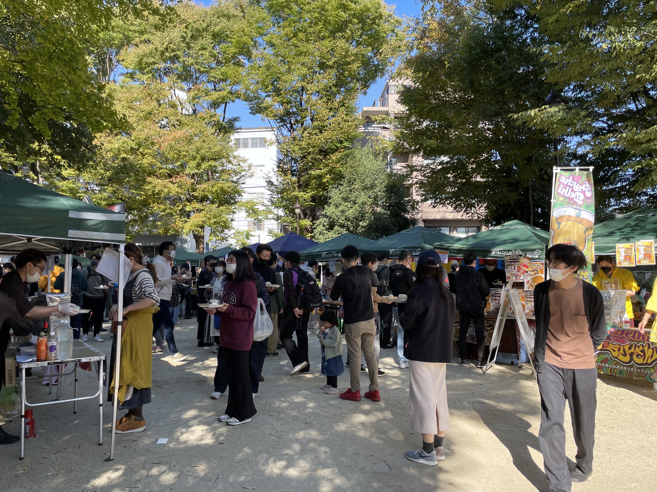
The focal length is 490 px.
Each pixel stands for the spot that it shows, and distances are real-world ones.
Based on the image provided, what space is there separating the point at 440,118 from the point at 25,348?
16148 millimetres

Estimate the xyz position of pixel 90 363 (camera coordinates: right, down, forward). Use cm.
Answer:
(-232, 115, 474)

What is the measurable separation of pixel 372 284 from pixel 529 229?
597cm

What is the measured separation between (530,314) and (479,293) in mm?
915

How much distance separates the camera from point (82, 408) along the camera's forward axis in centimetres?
582

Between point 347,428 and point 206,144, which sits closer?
point 347,428

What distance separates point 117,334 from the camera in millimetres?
4586

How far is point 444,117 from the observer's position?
17.8 m

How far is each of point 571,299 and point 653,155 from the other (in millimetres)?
8300

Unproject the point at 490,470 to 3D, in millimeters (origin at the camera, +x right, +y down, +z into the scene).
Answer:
(1424, 1972, 4266)

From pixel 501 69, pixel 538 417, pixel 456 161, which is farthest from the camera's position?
pixel 456 161

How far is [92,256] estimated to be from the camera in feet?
43.7

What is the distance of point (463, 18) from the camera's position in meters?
16.8

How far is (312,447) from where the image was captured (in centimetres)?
471

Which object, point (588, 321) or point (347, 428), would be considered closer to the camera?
point (588, 321)

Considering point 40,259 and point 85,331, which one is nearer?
point 40,259

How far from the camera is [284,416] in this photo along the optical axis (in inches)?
219

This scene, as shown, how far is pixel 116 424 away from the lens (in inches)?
193

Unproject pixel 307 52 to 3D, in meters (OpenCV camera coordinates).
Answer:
(-1.21, -10.88, 27.33)

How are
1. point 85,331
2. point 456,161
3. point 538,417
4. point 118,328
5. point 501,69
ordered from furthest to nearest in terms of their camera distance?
1. point 456,161
2. point 501,69
3. point 85,331
4. point 538,417
5. point 118,328

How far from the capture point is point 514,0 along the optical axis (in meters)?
13.1

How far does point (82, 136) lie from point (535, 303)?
1008 centimetres

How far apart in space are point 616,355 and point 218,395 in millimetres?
5793
